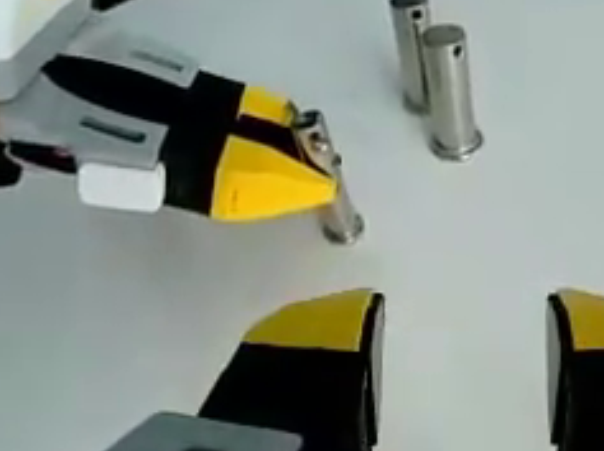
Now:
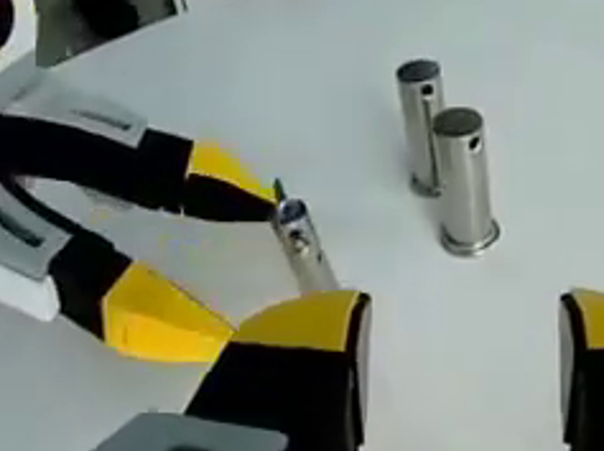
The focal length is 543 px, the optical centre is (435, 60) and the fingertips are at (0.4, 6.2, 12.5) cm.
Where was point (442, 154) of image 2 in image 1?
[430, 66]
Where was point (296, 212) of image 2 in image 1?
[313, 118]
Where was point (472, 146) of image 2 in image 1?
[456, 54]
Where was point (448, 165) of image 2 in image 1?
[437, 76]
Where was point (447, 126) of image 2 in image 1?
[433, 38]
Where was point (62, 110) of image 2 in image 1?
[114, 51]
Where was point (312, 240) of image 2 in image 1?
[328, 140]
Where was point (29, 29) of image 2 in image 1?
out of view
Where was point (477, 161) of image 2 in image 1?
[461, 70]
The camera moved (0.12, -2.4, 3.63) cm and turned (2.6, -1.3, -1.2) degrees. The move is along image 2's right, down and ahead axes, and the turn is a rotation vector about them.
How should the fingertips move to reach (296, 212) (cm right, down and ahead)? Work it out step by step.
Same point in image 1: (313, 118)
Lens distortion: too large to triangulate
Depth ≈ 16.9 cm
Right of the camera ≈ -4.5 cm
Down from the camera ≈ 5.0 cm
From the fingertips = (right, down, depth) - fingertips = (-4.5, 5.0, 16.9) - (0.4, 6.2, 12.5) = (-4.9, -1.2, 4.4) cm
Would the fingertips close on that exact spot? no
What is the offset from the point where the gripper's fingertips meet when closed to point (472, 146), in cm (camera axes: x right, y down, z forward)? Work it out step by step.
Same point in image 1: (456, 54)
Lens distortion: small
Corrected for the turn = (456, 54) rotated by (-2.6, 1.3, 1.2) degrees = (468, 79)
Disparity in y = 79 - 146 = -67 px
Pixels from centre = 79 - 60 = 19 px
Depth = (focal length × move down - pixels from centre × move ahead) / disparity = (543 × (-2.4) - 19 × 3.63) / (-67) = (-1303.2 - 68.97) / (-67) = -1372.17 / (-67) = 20.5 cm
Right of the camera = (x - centre x) × depth / focal length = (472 - 435) × 20.5 / 543 = 1.4 cm
Down from the camera = (y - centre y) × depth / focal length = (146 - 60) × 20.5 / 543 = 3.2 cm
From the fingertips = (right, down, depth) - fingertips = (1.4, 3.2, 20.5) - (0.4, 6.2, 12.5) = (1.0, -3.0, 8.0) cm
Would the fingertips close on that exact spot? no
